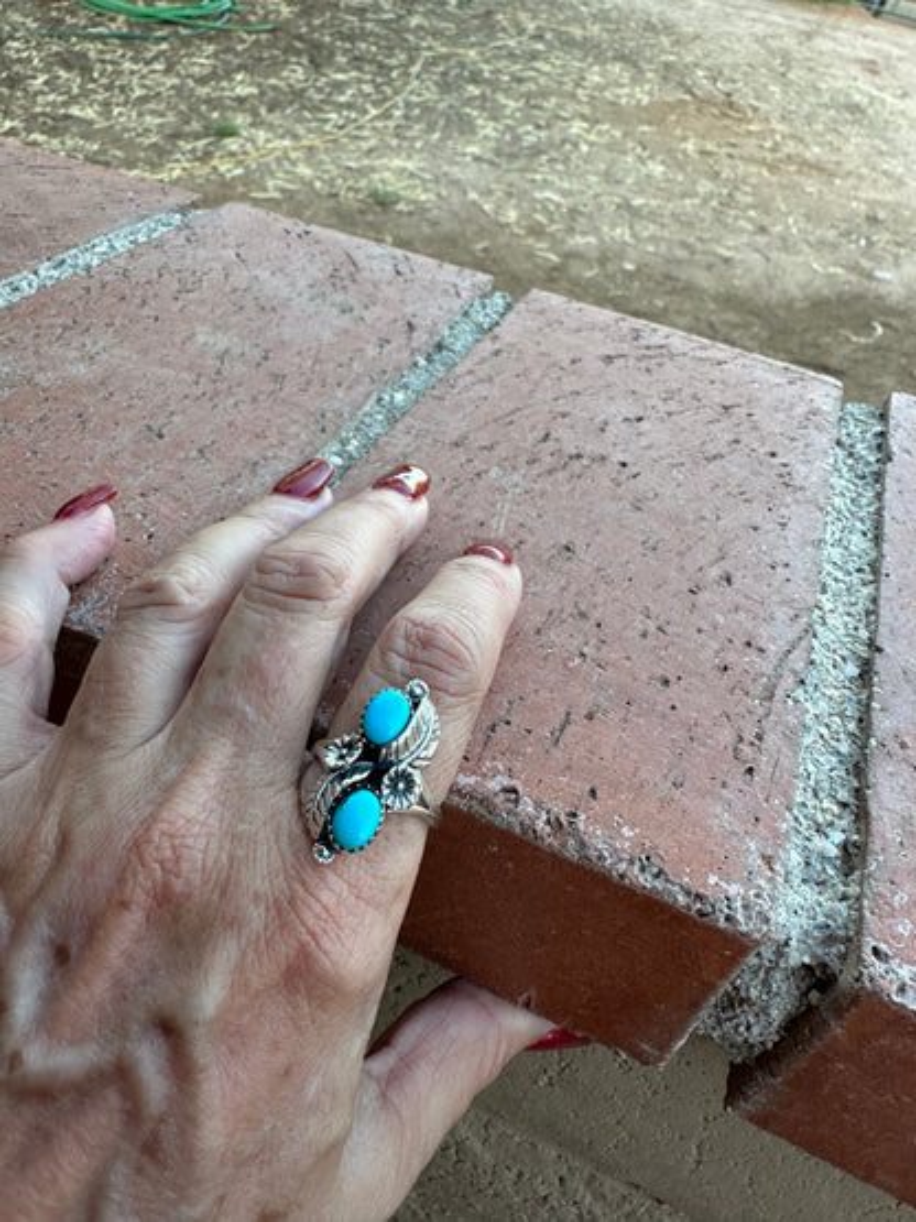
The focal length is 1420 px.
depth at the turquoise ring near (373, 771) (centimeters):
25
